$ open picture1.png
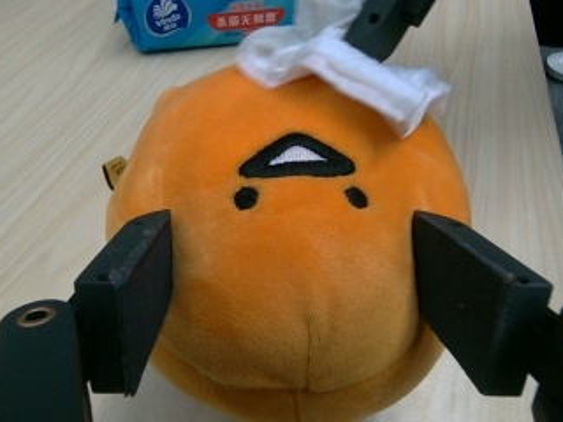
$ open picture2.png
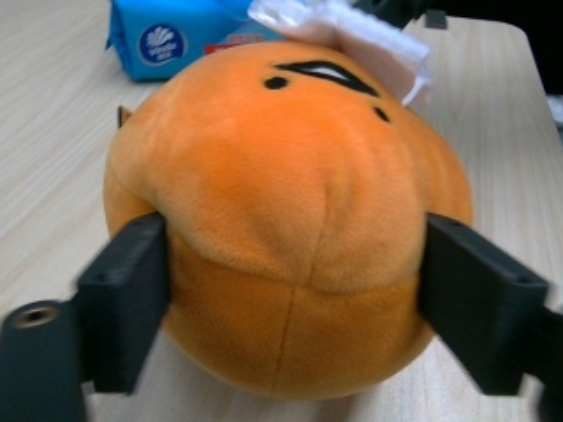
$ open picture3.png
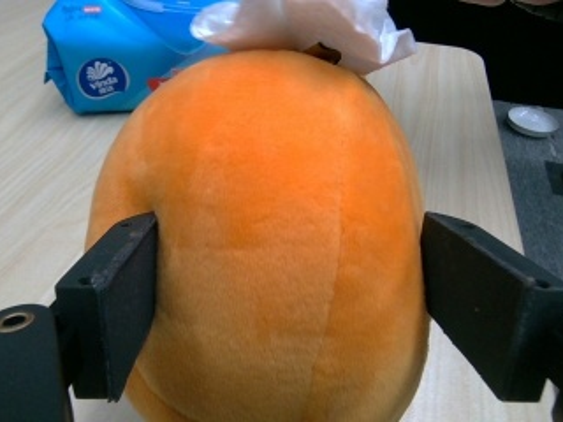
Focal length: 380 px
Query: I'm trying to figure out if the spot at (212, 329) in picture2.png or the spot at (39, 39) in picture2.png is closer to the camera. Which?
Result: spot at (212, 329) in picture2.png
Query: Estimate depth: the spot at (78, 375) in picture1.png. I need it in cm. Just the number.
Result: 4.9
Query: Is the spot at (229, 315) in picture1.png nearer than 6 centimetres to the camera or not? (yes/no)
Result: no
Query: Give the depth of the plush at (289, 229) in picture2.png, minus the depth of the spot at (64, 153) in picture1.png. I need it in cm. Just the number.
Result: -16.5
